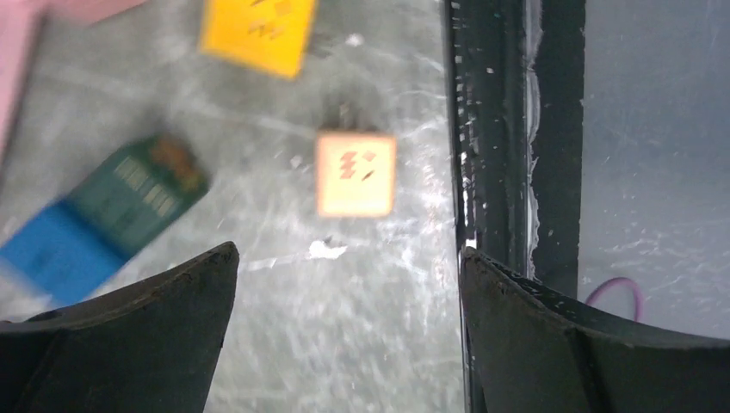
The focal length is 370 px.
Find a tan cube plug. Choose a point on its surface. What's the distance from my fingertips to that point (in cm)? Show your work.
Where the fingertips would meet: pixel (348, 252), depth ~ 14.9 cm
Tan cube plug: pixel (355, 155), depth ~ 25.7 cm
Ahead = object depth - fingertip depth = 25.7 - 14.9 = 10.8 cm
Right of the fingertips ~ 0.1 cm
Down from the fingertips ~ -5.4 cm
Distance = sqrt(ahead**2 + right**2 + down**2) = sqrt(10.8**2 + 0.1**2 + (-5.4)**2) = 12.1 cm
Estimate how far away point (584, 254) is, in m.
0.374
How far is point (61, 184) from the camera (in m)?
0.286
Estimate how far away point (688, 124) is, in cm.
35.2
